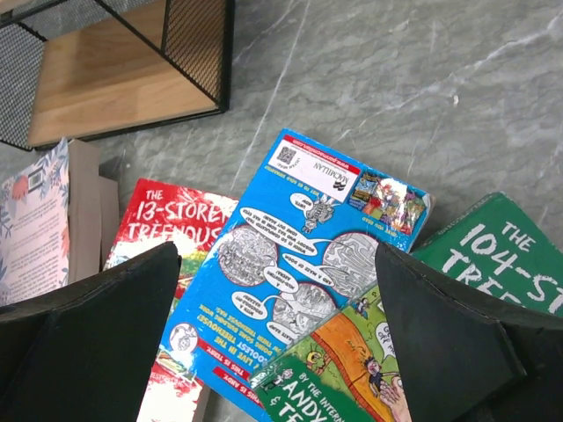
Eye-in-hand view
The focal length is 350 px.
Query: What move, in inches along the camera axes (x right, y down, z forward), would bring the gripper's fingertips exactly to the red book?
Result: -4.3, -0.6, 6.7
